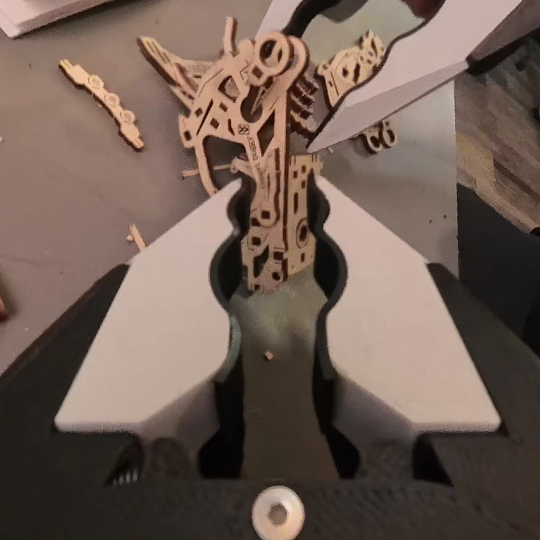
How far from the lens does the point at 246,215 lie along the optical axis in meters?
0.124

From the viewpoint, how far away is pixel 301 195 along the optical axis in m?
0.154

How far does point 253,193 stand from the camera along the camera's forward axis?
0.150 m

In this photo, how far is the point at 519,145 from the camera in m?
2.025

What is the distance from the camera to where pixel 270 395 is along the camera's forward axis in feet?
0.571

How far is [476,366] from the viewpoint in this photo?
0.073m

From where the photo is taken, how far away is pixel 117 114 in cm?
15.8

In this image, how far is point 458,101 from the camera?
1782 mm

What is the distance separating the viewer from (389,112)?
0.493 feet
